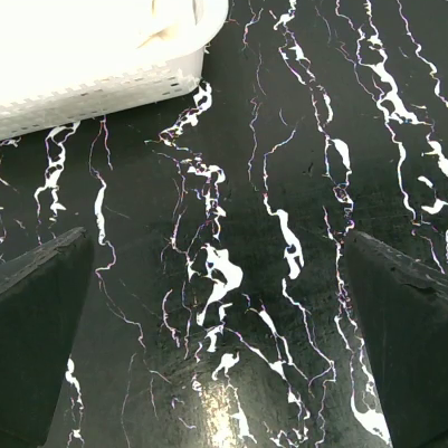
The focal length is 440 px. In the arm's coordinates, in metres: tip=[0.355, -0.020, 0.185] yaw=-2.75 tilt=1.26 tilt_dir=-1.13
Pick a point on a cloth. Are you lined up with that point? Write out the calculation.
Cloth: pixel (70, 18)
Spot straight below the gripper: (257, 304)
Offset right in the picture ≈ -0.151 m
Offset up in the picture ≈ 0.232 m
Picture right, in the arm's axes = (cos(yaw), sin(yaw)) = (cos(-2.75), sin(-2.75)) = (-0.924, -0.382)
Picture up, in the arm's axes = (-sin(yaw), cos(yaw)) = (0.382, -0.924)
Move = offset right × picture right + offset up × picture up = -0.151 × (-0.924, -0.382) + 0.232 × (0.382, -0.924) = (0.228, -0.157) m
Target = tip + move = (0.355, -0.020) + (0.228, -0.157) = (0.583, -0.177) m
Length of the move = √(0.228² + (-0.157)²) = 0.277 m
Lined up (within 0.02 m)? 0.277 ≥ 0.02, so no
